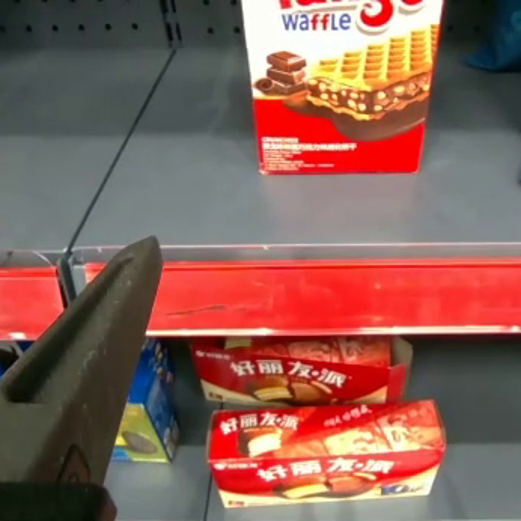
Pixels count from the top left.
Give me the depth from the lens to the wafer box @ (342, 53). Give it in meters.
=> Maybe 0.270 meters.
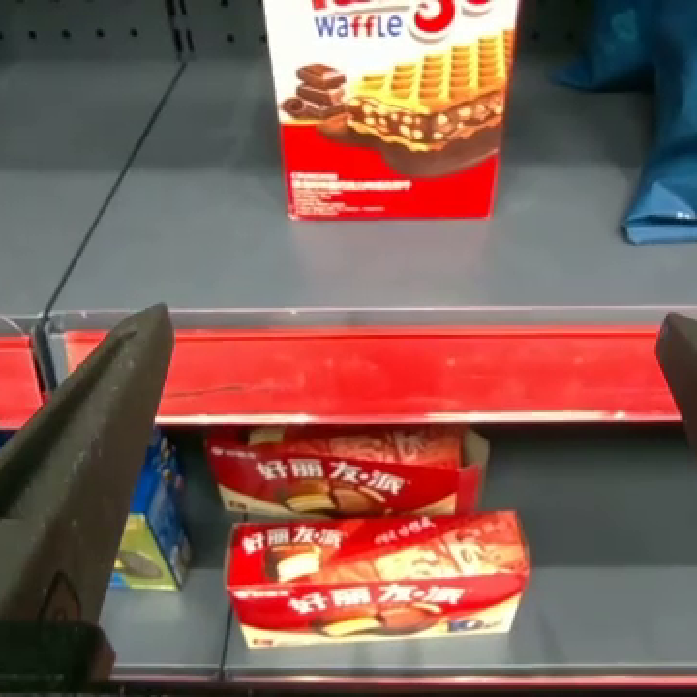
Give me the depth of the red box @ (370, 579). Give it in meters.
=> Maybe 0.505 meters.
